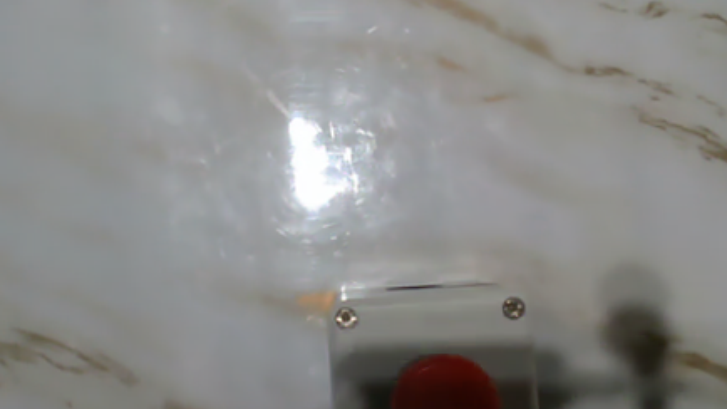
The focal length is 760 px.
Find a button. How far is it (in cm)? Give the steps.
Pixel: (444, 389)
Endpoints: (391, 404), (491, 380)
Apparent size = √((491 − 391)² + (404 − 380)²) = 103 px
Actual size ≈ 3.2 cm
Distance = focal length × actual size / apparent size = 760 × 3.2 / 103 = 23.6 cm
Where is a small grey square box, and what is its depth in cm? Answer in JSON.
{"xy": [429, 324], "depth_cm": 26.6}
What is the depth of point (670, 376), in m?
0.333
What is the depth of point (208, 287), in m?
0.334
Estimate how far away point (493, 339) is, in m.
0.265
